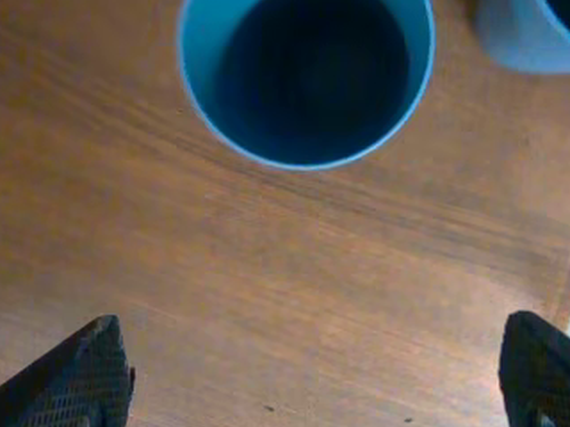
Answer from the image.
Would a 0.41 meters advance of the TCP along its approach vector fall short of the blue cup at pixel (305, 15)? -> No.
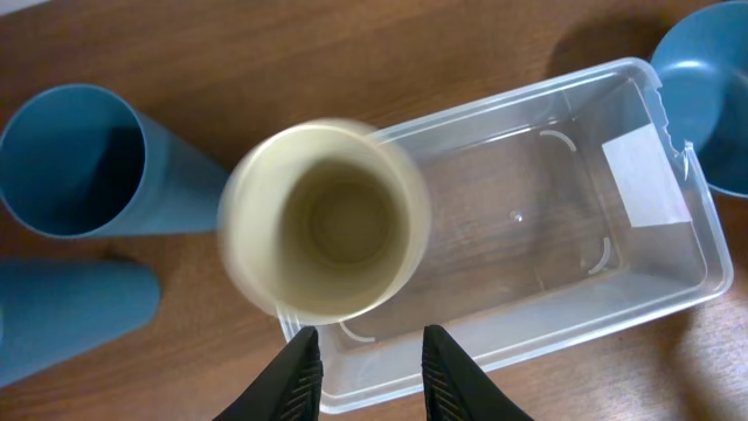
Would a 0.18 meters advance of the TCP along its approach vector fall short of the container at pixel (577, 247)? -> Yes.
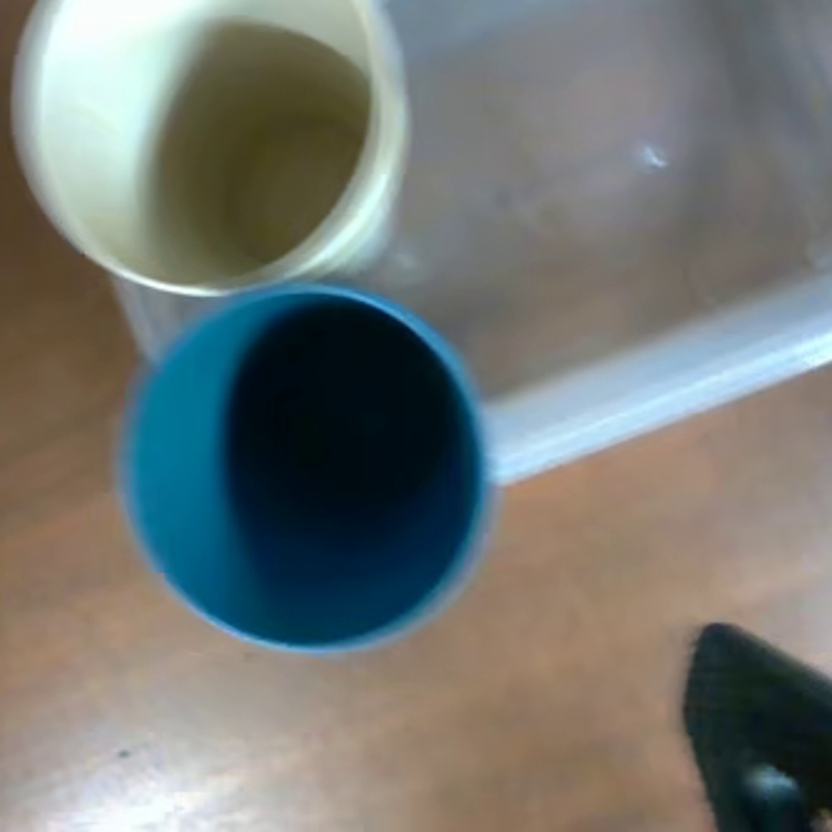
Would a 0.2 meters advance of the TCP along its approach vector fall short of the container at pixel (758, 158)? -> Yes.
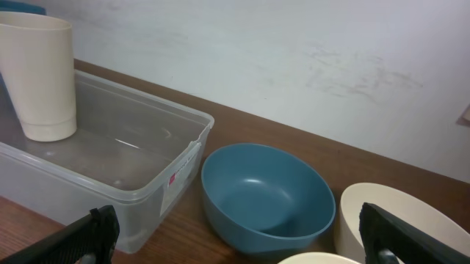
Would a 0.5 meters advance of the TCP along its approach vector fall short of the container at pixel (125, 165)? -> No.
